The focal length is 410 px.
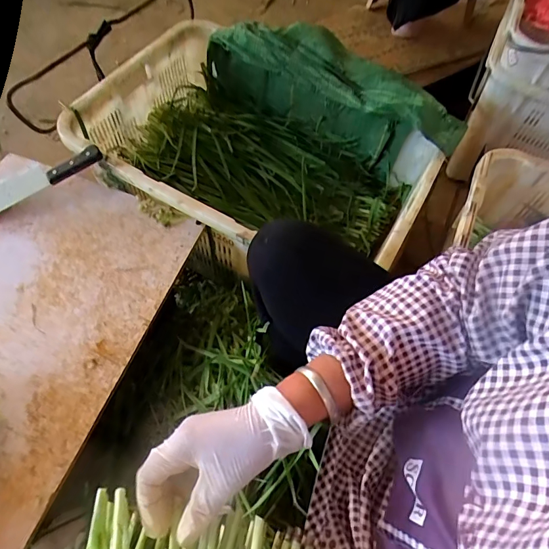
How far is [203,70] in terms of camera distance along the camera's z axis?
3.008 feet

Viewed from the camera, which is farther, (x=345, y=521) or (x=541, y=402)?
(x=345, y=521)

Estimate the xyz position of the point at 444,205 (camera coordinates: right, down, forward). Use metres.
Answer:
(0.433, -0.175, 1.034)

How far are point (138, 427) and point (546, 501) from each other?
565 mm

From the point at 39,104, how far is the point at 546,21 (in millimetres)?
1316

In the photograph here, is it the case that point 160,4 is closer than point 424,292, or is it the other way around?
point 424,292

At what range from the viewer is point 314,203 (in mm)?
862

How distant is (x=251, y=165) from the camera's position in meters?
0.873

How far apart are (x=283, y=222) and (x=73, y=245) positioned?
0.378m

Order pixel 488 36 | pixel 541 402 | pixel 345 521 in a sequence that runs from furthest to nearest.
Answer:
pixel 488 36 > pixel 345 521 > pixel 541 402

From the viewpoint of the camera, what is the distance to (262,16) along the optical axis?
4.193 feet

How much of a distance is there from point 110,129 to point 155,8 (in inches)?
21.07

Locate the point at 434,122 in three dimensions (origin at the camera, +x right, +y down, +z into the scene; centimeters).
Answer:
(31.0, -29.4, 78.6)

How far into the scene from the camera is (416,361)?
37.5 centimetres

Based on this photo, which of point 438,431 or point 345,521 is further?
point 345,521

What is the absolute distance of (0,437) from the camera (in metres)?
0.531

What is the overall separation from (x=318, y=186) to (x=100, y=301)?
1.673 feet

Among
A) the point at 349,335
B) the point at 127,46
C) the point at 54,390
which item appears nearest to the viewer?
the point at 349,335

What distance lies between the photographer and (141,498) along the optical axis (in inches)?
12.74

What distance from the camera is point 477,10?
117.8 centimetres

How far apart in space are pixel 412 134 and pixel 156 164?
527 millimetres

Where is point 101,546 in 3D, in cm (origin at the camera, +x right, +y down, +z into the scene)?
(-13.6, 21.4, 31.9)

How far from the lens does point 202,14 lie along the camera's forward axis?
1.340 meters
